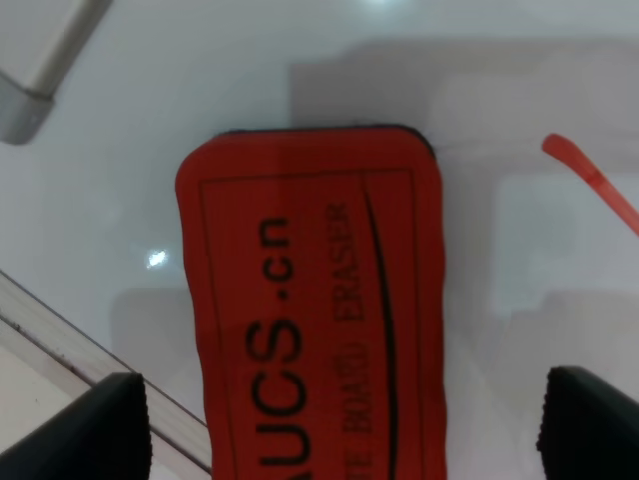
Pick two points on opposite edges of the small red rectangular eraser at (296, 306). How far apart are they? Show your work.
Physical size ≈ 5.5 cm
Endpoints: (194, 310), (442, 301)
Size in the image = √((442 - 194)² + (310 - 301)²) = 248 px
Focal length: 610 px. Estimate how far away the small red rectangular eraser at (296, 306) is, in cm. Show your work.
Distance from the camera = focal length · physical size / size in the image = 610 · 5.5 / 248 = 13.5 cm
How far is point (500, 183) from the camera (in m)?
0.144
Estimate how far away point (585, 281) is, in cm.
14.9
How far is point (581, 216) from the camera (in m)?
0.145
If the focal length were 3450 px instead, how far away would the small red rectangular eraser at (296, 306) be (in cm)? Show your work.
Distance from the camera = focal length · physical size / size in the image = 3450 · 5.5 / 248 = 76.5 cm
